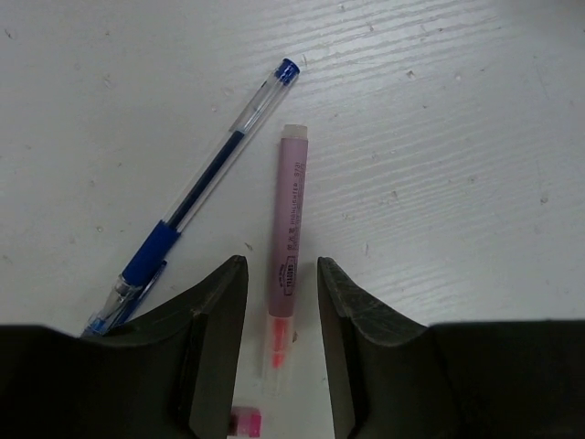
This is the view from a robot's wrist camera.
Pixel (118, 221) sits 15.5 cm from the camera.
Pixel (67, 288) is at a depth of 15.9 cm.
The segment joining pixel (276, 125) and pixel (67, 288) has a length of 11.8 cm.
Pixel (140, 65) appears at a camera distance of 14.6 cm.
